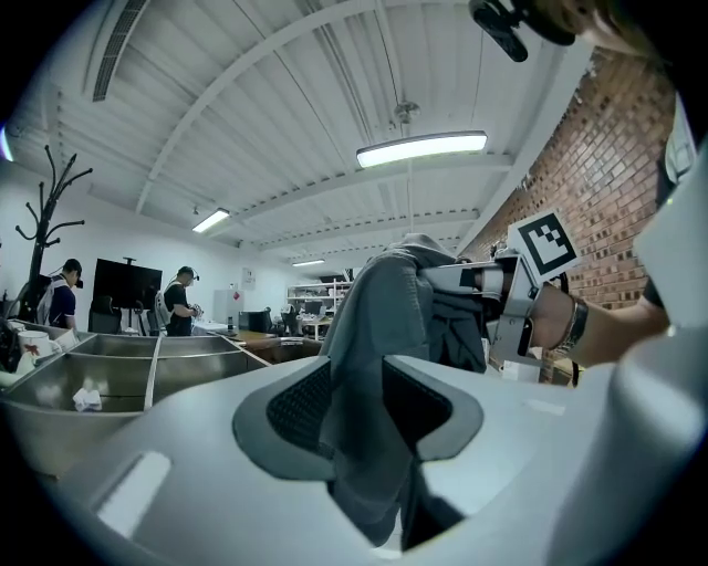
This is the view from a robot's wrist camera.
### Depth to the spot at pixel (419, 387), please. Measure in cm. A rough figure will do.
The camera is 6 cm from the spot at pixel (419, 387).

### Depth to the spot at pixel (500, 286), please. Measure in cm. A rough figure will do.
The camera is 14 cm from the spot at pixel (500, 286).

### Depth to the spot at pixel (478, 275), please. Measure in cm. A rough figure will do.
The camera is 15 cm from the spot at pixel (478, 275).

